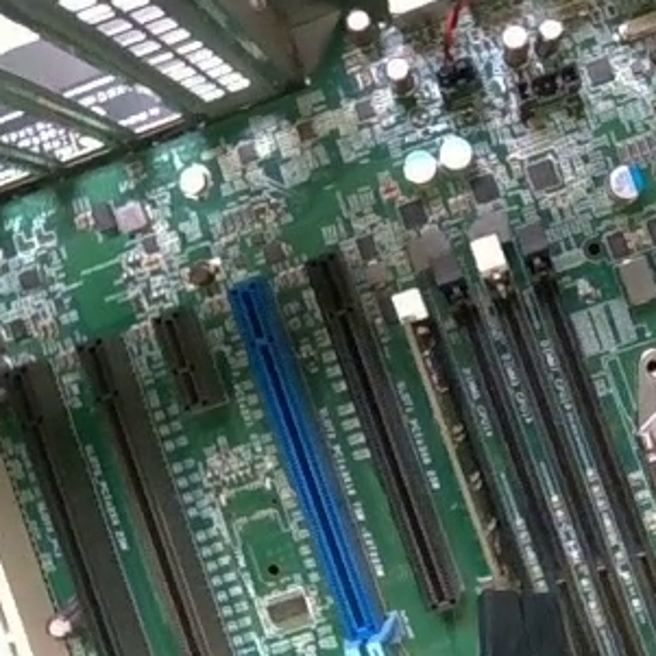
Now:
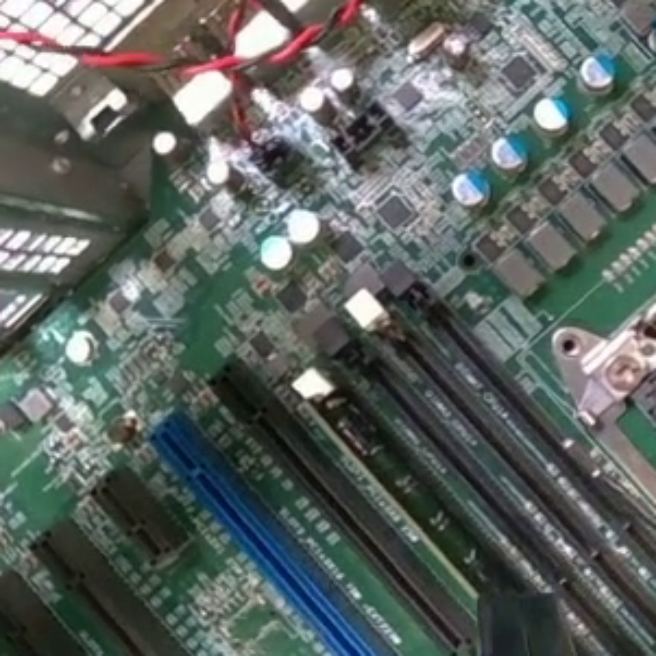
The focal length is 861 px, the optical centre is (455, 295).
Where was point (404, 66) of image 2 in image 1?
[608, 42]
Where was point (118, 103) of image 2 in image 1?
out of view
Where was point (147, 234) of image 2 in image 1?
[300, 99]
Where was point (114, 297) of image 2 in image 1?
[245, 146]
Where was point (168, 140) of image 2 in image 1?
[363, 19]
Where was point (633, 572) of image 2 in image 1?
[627, 599]
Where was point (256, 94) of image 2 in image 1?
[457, 10]
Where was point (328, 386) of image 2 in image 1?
[423, 312]
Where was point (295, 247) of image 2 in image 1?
[439, 169]
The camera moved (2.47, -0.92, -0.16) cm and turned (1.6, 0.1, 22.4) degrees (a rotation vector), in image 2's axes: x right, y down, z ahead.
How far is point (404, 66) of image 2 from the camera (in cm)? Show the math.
In image 1: (608, 42)
Lens distortion: small
Without the rotation = (608, 42) rotated by (-1.6, -0.1, -22.4) degrees = (503, 29)
Parallax in x = 503 - 404 = 99 px
Pixels from centre = 503 - 455 = 48 px
Depth = (focal length * move right - pixels from centre * move ahead) / parallax = (861 * 2.47 - 48 * (-0.16)) / 99 = (2126.67 - (-7.68)) / 99 = 2134.35 / 99 = 21.6 cm
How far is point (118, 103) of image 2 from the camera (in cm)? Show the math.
In image 1: out of view, so can't triangulate
Estimated depth: about 19.3 cm
